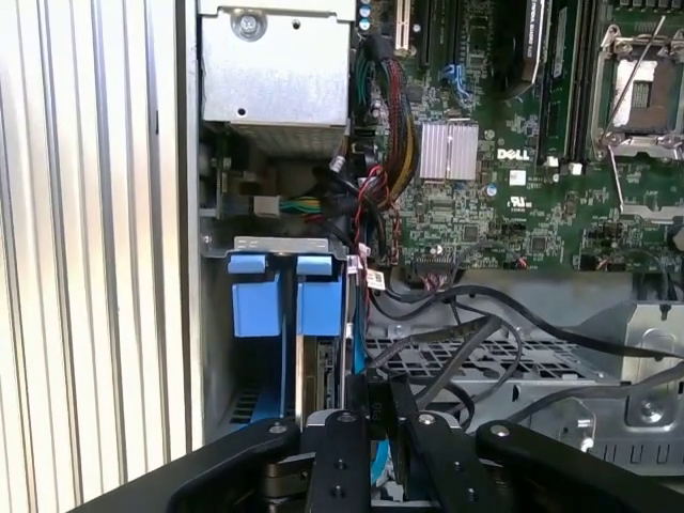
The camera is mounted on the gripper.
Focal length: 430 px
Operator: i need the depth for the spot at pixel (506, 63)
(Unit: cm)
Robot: Approx. 28.5 cm
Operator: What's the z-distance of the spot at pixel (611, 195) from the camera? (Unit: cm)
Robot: Approx. 34.6 cm
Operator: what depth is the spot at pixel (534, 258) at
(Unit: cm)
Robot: Approx. 34.9 cm
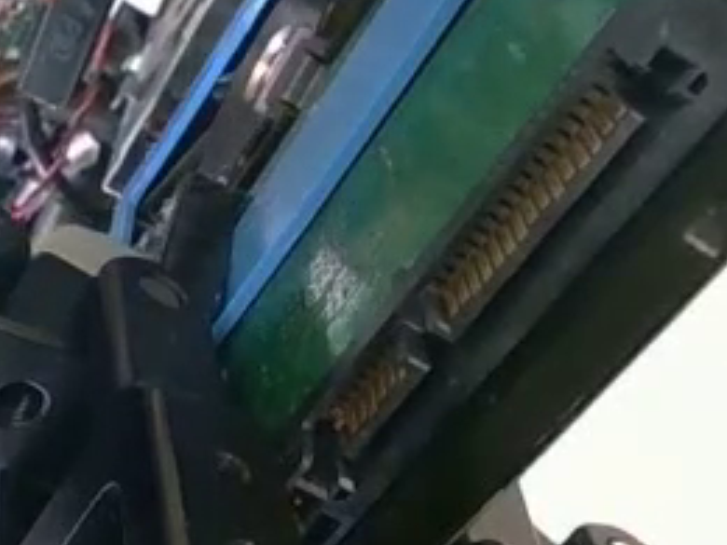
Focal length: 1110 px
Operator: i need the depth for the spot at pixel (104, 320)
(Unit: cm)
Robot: Approx. 10.7 cm
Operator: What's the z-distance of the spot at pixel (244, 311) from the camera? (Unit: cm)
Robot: Approx. 12.7 cm
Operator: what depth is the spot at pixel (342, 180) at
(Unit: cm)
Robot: Approx. 12.2 cm
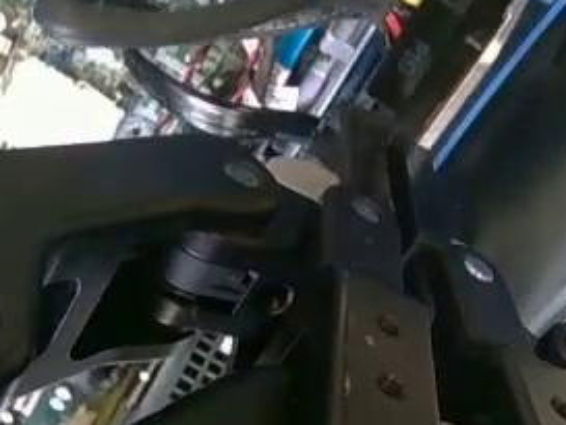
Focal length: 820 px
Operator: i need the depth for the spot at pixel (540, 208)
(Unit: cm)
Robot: Approx. 22.3 cm
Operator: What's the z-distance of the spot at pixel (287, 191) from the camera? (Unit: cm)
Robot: Approx. 12.1 cm
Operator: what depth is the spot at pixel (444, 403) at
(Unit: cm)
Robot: Approx. 10.5 cm
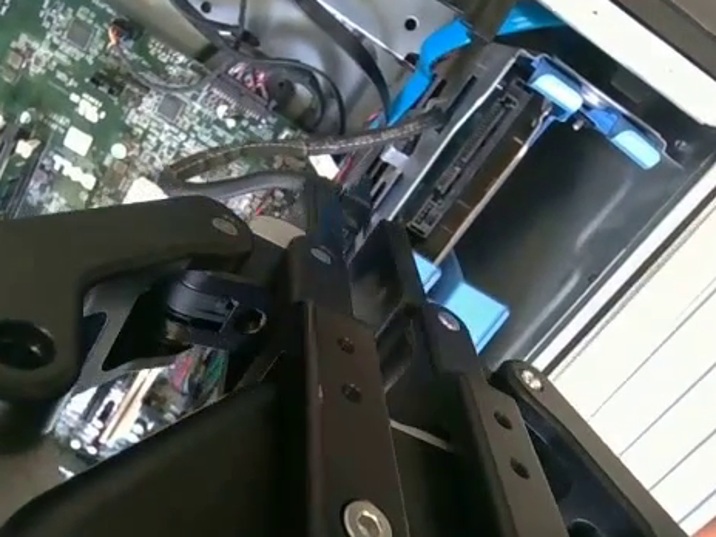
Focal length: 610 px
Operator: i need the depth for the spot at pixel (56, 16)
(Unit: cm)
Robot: Approx. 30.9 cm
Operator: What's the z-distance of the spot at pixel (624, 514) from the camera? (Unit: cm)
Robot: Approx. 9.5 cm
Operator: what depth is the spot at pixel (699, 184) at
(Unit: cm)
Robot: Approx. 18.9 cm
